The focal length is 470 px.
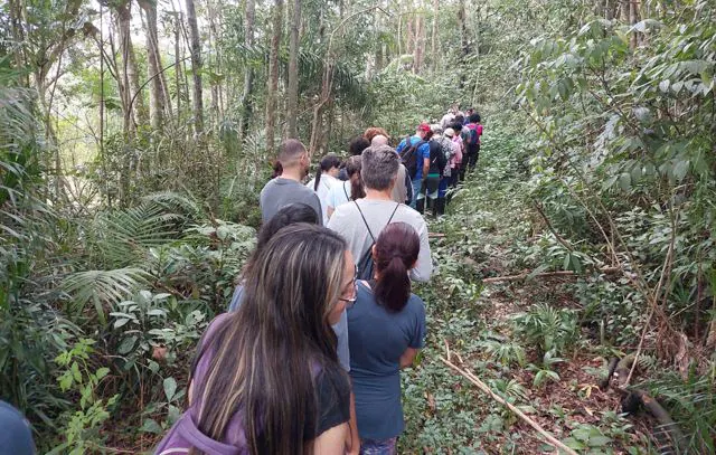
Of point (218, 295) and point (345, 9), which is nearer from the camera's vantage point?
point (218, 295)

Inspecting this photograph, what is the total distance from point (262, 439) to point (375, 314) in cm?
92

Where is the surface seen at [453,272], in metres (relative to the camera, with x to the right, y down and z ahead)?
(1.05, 0.49, 5.18)

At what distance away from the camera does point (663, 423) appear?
293 centimetres

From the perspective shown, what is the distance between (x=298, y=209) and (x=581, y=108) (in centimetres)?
434

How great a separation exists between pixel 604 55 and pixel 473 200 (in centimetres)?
507

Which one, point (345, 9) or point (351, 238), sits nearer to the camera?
point (351, 238)

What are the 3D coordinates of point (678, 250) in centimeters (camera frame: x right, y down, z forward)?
(243, 18, 359)

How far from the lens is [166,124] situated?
17.9ft

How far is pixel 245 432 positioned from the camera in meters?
1.02

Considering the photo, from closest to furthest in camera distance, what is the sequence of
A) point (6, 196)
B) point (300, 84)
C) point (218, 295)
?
point (6, 196), point (218, 295), point (300, 84)

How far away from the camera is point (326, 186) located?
4.33 metres

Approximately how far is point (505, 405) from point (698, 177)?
2000 millimetres

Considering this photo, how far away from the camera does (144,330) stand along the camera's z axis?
310 cm

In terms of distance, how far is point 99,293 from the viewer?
2889mm

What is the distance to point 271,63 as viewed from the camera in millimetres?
6789

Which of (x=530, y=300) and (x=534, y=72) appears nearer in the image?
(x=534, y=72)

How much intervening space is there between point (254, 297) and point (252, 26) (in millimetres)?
7999

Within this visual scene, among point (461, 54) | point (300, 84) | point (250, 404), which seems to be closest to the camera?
point (250, 404)

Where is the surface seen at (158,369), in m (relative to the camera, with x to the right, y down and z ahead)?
(-1.25, 0.89, 2.96)

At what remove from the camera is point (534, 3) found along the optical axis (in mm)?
10523

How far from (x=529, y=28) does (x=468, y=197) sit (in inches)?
228

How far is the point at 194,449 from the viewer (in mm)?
1041
